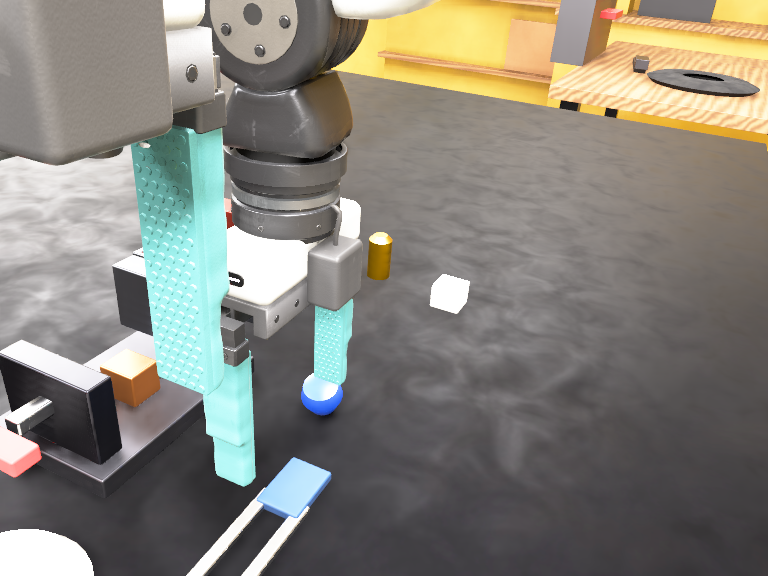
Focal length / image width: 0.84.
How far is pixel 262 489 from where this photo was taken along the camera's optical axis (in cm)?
47.7

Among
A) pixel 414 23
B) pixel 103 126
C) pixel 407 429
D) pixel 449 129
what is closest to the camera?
pixel 103 126

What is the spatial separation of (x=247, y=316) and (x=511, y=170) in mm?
914

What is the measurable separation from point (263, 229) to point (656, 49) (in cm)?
386.3

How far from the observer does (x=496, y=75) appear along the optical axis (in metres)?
4.937

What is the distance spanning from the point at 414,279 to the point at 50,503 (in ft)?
1.517

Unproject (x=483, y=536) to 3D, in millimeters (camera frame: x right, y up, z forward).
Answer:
(70, -176, 461)

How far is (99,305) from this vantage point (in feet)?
2.269

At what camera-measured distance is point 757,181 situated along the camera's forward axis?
4.104ft

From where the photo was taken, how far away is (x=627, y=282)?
83.0 centimetres

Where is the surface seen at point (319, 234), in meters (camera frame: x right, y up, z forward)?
(-0.037, 0.030, 0.369)

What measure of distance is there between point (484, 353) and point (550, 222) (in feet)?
1.299

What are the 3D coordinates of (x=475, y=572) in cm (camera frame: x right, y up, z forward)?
(6.1, -19.0, 43.4)

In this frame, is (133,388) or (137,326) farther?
(137,326)

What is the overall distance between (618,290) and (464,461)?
388mm

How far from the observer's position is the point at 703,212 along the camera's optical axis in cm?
107.7

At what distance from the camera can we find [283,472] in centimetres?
49.0

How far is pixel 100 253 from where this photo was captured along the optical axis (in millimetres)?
796

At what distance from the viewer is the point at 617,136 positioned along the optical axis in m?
1.476

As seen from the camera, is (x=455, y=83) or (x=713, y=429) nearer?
(x=713, y=429)

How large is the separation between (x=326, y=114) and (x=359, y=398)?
311mm

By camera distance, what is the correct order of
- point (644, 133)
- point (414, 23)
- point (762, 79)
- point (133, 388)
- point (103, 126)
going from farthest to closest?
point (414, 23) → point (762, 79) → point (644, 133) → point (133, 388) → point (103, 126)

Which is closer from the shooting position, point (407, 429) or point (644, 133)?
point (407, 429)
